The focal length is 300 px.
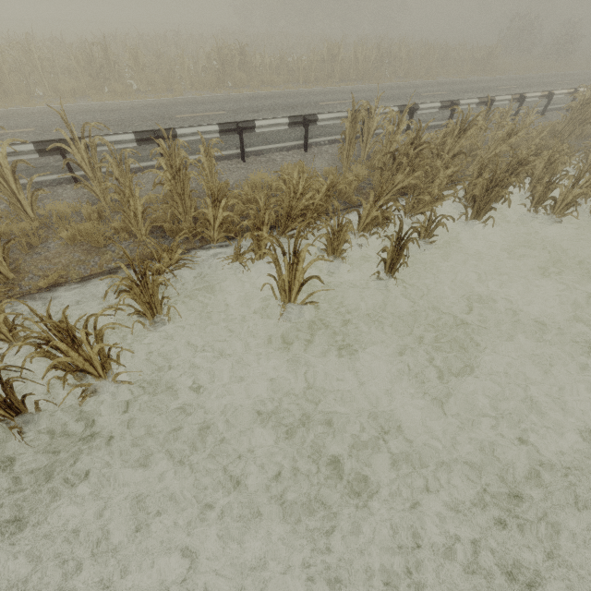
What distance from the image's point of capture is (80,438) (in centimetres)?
359

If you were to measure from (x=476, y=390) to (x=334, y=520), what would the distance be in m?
2.73

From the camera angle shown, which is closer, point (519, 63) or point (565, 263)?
point (565, 263)

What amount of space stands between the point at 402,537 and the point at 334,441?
44.5 inches

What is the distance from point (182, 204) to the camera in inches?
210

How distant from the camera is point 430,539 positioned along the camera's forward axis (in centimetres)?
308

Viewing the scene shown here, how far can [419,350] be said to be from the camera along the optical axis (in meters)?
4.81

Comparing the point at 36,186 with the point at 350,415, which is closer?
the point at 350,415

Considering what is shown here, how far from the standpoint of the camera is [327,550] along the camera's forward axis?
9.80ft

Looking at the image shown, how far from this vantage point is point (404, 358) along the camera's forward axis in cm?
469

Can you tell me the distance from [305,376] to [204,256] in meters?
2.99

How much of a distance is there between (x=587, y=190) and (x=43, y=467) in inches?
411

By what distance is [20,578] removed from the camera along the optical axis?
2709mm

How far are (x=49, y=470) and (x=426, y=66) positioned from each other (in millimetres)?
27561

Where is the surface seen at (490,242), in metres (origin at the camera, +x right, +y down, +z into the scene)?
(4.75, -1.29, 7.18)

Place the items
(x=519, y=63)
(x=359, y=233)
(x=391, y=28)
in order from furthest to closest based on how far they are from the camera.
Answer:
(x=391, y=28)
(x=519, y=63)
(x=359, y=233)

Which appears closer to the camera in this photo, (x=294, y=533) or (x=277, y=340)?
(x=294, y=533)

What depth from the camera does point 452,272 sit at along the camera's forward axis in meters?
6.29

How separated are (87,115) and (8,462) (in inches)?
434

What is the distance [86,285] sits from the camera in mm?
4914

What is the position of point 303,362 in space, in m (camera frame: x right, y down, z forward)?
(0.12, 1.04, 4.57)

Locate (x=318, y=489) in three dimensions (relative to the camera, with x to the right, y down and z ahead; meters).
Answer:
(0.26, 2.21, 3.37)

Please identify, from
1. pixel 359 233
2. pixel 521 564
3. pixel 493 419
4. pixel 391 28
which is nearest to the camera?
pixel 521 564
